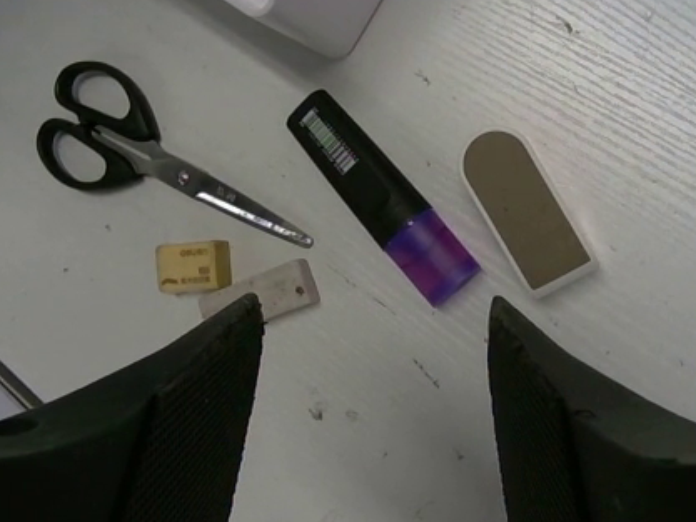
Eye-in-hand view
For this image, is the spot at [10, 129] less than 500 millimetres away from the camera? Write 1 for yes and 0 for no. 1
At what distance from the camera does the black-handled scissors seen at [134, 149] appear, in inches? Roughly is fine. Approximately 13 inches.
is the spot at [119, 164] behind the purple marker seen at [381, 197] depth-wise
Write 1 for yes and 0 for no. 1
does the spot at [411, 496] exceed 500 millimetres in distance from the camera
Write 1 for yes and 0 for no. 0
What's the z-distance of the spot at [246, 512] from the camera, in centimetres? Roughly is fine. Its depth is about 32 centimetres.
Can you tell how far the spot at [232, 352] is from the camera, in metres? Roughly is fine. Looks like 0.12 metres.
